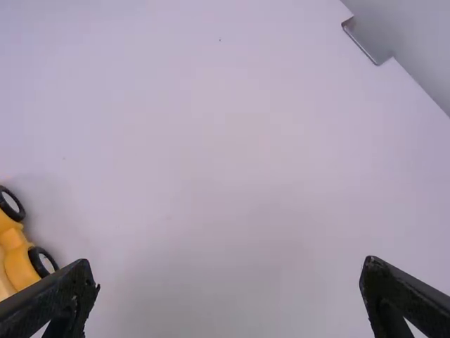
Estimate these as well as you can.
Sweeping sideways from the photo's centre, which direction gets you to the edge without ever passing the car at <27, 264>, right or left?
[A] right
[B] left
A
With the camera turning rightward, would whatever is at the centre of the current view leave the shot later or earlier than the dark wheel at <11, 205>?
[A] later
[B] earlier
A
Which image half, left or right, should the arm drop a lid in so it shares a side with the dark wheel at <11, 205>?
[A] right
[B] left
B
